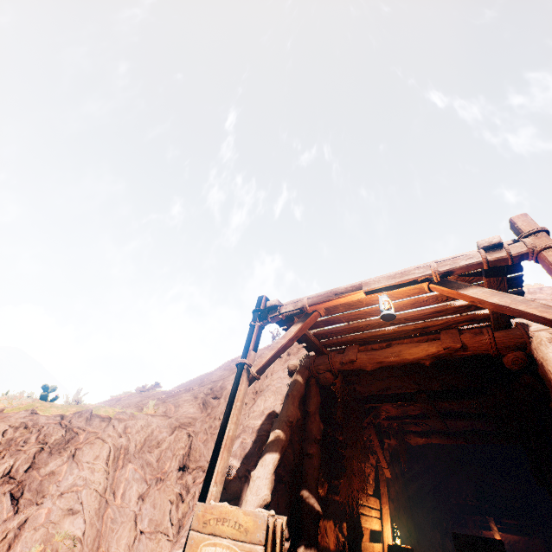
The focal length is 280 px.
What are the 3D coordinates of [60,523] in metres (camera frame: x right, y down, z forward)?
(-2.94, 3.39, 3.76)

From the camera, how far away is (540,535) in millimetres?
12866

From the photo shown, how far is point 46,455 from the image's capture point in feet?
14.6

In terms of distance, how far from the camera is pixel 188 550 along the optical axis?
11.3 ft

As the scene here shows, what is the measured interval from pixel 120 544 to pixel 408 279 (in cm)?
589

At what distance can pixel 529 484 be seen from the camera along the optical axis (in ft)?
40.2

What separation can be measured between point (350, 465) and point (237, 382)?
4.40 meters

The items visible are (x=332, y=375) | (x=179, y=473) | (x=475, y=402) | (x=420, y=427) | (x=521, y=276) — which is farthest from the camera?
(x=420, y=427)

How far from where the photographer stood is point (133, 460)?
5340mm

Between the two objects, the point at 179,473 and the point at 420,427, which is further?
the point at 420,427

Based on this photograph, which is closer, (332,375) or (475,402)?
(332,375)

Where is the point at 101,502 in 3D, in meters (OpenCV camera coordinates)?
(-2.73, 3.57, 4.32)

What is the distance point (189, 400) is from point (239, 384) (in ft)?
13.3

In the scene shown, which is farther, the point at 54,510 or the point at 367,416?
the point at 367,416

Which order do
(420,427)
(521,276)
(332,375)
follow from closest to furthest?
(521,276), (332,375), (420,427)

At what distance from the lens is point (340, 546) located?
723cm

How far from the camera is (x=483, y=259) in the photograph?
389 centimetres

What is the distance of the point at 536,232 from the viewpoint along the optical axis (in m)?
3.68

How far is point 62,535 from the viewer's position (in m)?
3.61

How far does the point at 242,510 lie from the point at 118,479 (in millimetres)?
2735

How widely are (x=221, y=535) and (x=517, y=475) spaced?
15.8m

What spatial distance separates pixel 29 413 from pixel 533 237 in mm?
8822

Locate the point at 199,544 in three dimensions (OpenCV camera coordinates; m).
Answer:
(-0.96, 3.38, 3.45)
